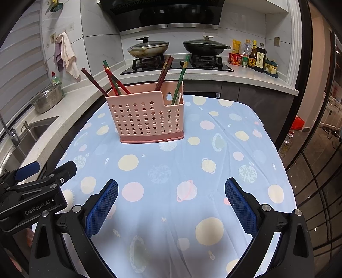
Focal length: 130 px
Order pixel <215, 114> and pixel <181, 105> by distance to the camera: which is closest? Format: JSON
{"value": "pixel <181, 105>"}
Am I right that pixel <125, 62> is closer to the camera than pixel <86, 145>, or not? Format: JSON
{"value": false}
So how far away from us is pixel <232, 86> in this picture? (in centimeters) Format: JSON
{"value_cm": 68.9}
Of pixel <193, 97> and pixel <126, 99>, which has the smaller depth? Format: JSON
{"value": "pixel <126, 99>"}
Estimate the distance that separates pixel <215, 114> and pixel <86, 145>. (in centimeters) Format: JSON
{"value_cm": 44.9}
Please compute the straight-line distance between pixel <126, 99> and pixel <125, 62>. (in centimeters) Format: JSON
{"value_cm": 116.4}
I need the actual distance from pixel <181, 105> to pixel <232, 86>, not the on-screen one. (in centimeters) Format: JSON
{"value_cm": 57.8}
